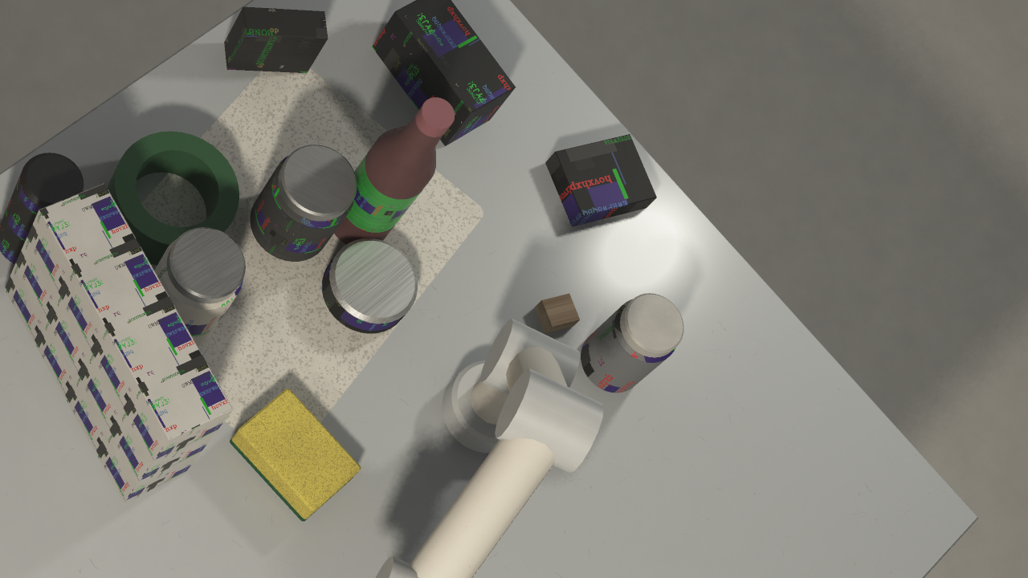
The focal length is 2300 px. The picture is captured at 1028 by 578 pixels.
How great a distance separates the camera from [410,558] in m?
2.068

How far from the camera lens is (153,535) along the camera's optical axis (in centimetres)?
199.0

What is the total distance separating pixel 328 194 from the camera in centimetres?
205.7

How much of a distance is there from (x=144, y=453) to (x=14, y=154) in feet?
4.286

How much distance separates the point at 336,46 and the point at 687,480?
54.1 centimetres

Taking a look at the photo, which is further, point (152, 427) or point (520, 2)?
point (520, 2)

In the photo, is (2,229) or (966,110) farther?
(966,110)

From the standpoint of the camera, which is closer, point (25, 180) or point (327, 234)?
point (25, 180)

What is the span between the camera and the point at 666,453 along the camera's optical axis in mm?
2203

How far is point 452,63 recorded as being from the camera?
7.199ft

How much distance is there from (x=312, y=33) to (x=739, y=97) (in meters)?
1.533

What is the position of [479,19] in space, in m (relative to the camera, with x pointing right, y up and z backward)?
(-0.034, 0.271, -2.316)

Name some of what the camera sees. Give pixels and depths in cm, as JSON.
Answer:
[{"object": "jar", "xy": [303, 203], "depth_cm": 204.4}, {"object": "box", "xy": [601, 180], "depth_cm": 226.2}]

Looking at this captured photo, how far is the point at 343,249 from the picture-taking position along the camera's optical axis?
2124 millimetres

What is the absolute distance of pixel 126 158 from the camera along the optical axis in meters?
2.063

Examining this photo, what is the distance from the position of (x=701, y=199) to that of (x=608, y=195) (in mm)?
1245

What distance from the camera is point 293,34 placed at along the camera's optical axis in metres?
2.145

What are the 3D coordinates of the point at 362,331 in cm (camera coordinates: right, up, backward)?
(-14.0, -4.0, -212.8)
